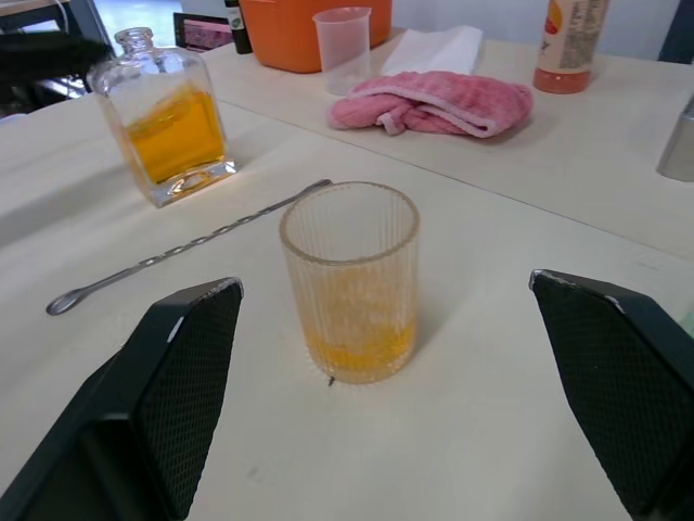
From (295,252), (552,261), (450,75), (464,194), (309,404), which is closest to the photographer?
(295,252)

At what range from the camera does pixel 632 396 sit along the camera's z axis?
0.07 meters

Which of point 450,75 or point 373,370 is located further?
point 450,75

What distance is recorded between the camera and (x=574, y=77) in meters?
0.50

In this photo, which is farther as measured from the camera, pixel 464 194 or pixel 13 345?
pixel 464 194

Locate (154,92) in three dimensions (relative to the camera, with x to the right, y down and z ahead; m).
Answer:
(-0.165, -0.140, 0.360)

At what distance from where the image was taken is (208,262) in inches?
13.44

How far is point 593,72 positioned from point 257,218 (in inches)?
19.26

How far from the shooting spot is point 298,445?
0.22 metres

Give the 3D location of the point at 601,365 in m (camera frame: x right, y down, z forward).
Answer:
(0.046, 0.020, 0.076)

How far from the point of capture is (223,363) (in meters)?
0.09

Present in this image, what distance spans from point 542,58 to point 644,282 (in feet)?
1.11

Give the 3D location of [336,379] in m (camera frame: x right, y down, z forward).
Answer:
(-0.007, 0.073, 0.253)

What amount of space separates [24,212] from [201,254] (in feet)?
0.72

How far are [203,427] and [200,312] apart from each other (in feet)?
0.07

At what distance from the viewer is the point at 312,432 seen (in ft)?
0.75

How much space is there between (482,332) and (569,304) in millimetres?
184

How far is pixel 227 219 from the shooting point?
1.266 ft

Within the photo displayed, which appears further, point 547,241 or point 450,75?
point 450,75

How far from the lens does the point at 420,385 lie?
9.57 inches

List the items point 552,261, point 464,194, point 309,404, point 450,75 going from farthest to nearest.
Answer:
point 450,75 > point 464,194 > point 552,261 > point 309,404

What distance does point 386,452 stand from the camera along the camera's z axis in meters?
0.22
